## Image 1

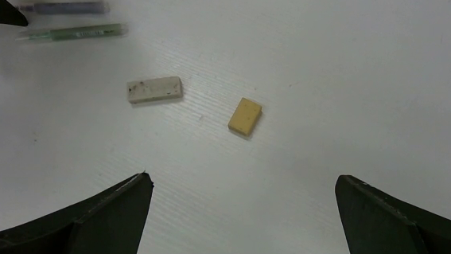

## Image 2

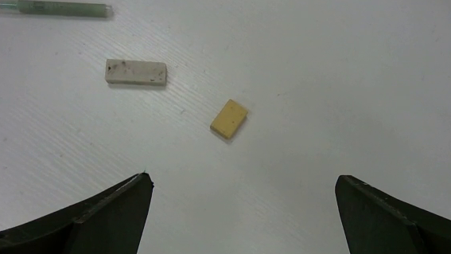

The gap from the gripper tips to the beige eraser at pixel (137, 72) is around 0.19 m.
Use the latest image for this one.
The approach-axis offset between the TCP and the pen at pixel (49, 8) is 0.20 m.
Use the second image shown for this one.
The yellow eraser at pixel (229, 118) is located 0.15 m from the end effector's fingertips.
